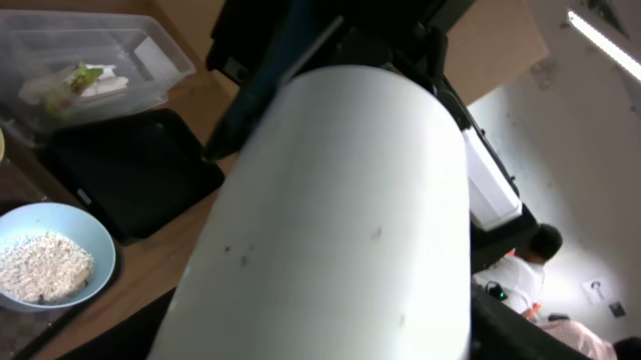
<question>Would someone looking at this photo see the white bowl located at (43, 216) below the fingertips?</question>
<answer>no</answer>
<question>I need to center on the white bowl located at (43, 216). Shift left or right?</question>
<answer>left</answer>
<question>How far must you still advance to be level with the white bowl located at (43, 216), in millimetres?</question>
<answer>241</answer>
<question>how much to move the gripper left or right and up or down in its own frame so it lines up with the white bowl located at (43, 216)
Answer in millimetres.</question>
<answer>319 left; 127 down</answer>
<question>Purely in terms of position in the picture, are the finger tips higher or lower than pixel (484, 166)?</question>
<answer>lower</answer>
